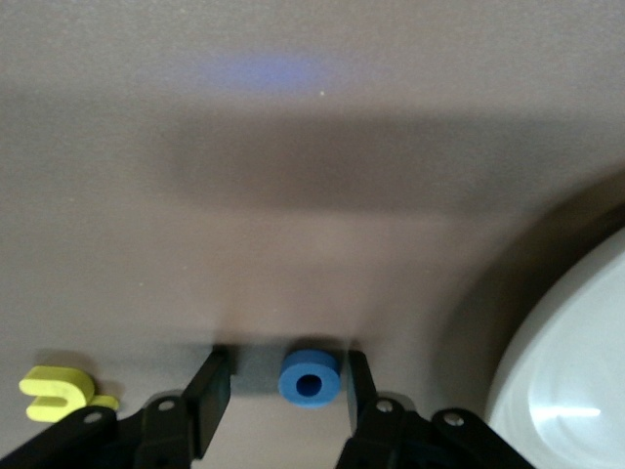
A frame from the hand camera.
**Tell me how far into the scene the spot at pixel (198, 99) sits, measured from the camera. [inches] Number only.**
4.5

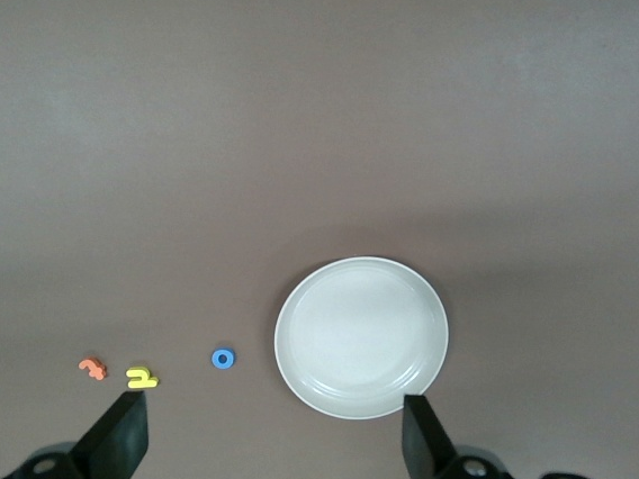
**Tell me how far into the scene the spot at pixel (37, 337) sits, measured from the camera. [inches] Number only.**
19.4

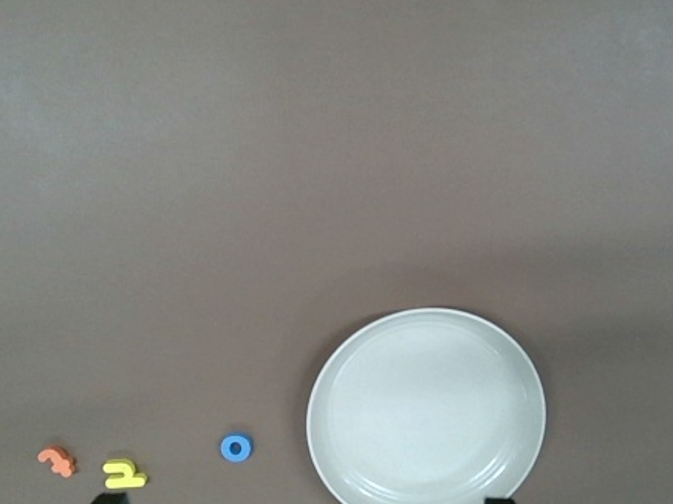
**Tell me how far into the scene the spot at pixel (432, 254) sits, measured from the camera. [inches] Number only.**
19.1

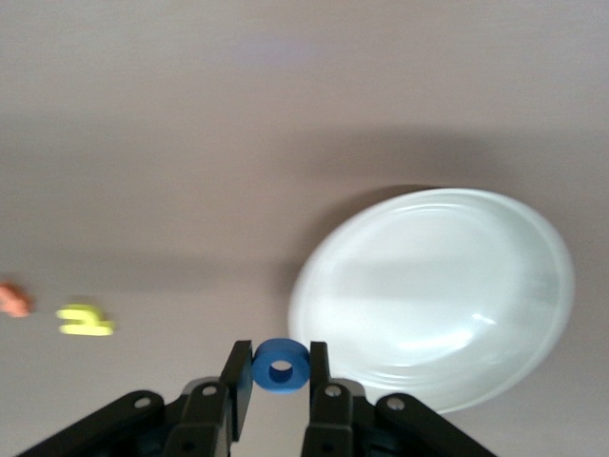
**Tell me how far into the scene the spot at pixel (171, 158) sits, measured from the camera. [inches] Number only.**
9.5

